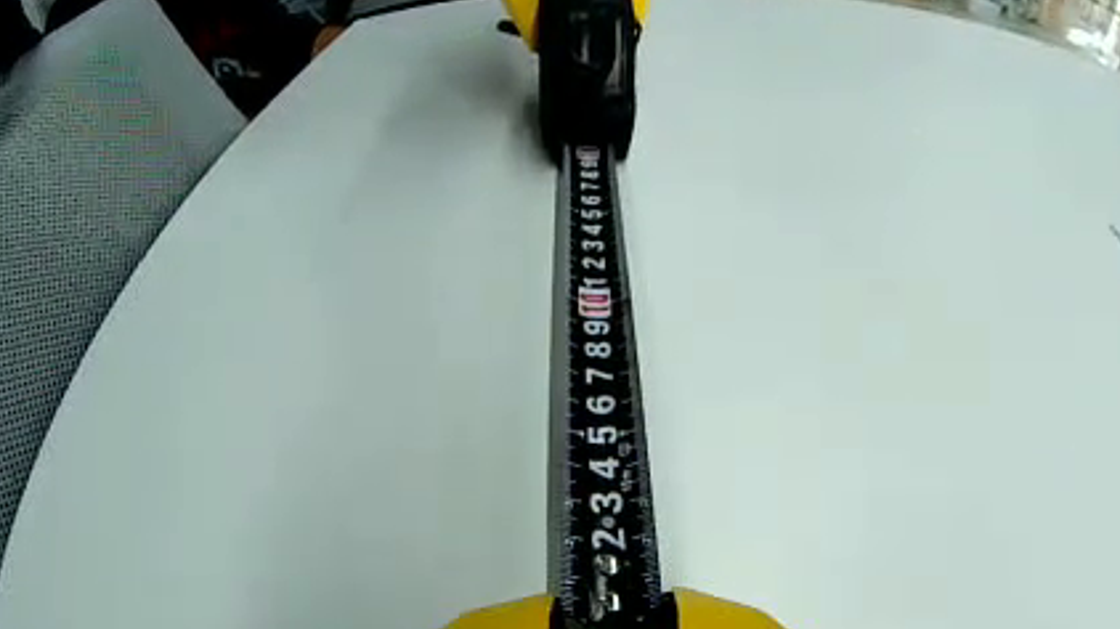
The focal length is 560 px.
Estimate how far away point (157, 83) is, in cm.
27.8
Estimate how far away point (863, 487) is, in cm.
15.0
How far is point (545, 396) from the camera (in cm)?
17.5
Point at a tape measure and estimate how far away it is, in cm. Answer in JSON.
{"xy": [603, 505], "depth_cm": 13.4}
